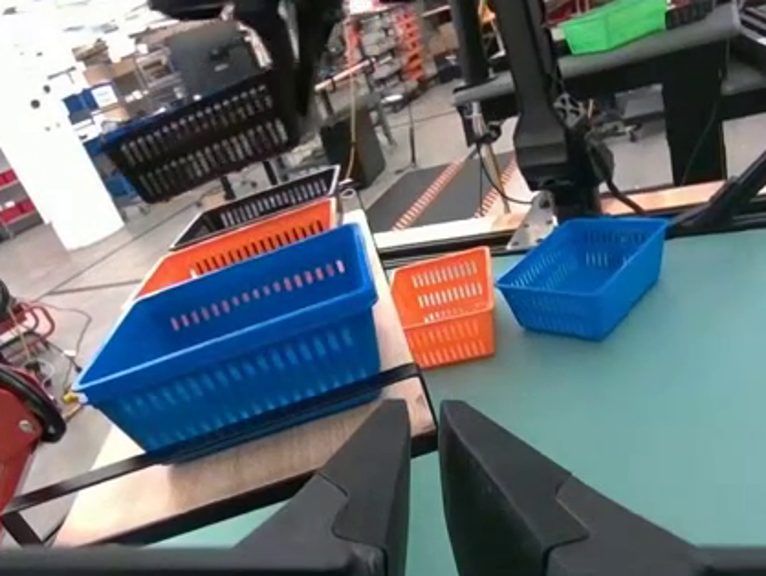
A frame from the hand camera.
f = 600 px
the blue basket at pixel [581, 277] breadth:
6.4in
